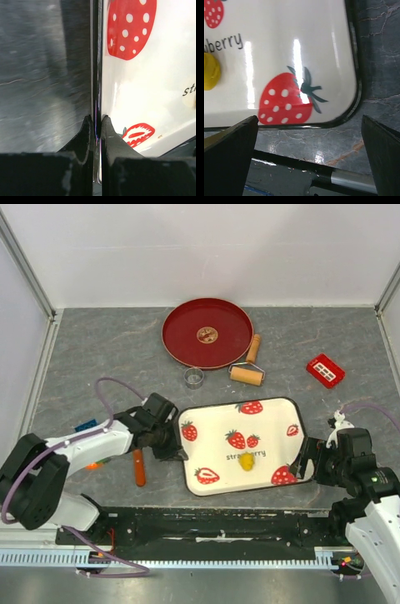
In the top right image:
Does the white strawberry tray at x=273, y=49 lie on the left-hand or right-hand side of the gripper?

Going by the photo, left.

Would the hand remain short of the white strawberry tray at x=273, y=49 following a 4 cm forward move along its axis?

Yes.

